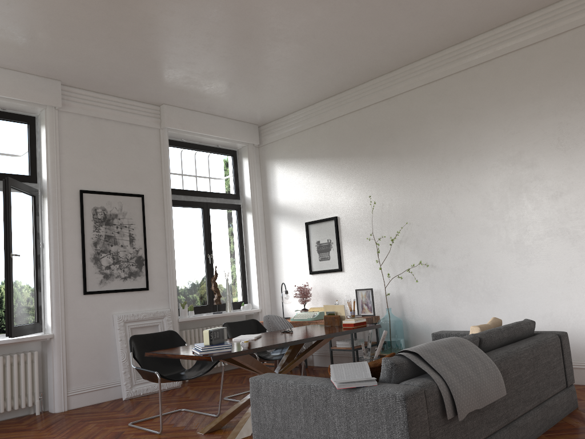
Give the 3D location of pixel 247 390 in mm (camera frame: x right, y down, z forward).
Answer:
(-561, 1976, 6253)

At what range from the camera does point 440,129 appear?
6.34m

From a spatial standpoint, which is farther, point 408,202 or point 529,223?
point 408,202

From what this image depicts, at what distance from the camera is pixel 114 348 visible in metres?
6.46

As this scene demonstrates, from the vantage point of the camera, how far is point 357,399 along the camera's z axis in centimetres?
278

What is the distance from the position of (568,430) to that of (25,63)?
21.1 ft

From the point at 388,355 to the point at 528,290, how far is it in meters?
3.11

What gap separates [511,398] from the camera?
3.46 metres

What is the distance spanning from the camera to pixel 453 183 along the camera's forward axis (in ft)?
20.3

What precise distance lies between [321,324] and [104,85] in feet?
13.7

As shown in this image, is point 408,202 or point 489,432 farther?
point 408,202

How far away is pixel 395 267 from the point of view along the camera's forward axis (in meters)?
6.77

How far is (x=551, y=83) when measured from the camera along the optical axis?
17.8 feet

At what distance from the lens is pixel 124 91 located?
6.77 m

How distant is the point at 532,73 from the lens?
5.57 meters

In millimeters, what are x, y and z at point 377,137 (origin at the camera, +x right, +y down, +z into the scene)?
(1181, -1287, 7005)

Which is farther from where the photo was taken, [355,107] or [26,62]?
[355,107]

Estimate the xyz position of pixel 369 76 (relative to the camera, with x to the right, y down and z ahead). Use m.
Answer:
(1.06, -2.11, 6.95)

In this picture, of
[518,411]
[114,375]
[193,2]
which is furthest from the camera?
[114,375]

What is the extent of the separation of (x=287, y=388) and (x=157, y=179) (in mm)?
4821

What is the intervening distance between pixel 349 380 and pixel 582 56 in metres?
4.45

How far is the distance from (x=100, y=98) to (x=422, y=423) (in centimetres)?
591

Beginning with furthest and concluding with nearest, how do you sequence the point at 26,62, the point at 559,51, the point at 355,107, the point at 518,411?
the point at 355,107, the point at 26,62, the point at 559,51, the point at 518,411
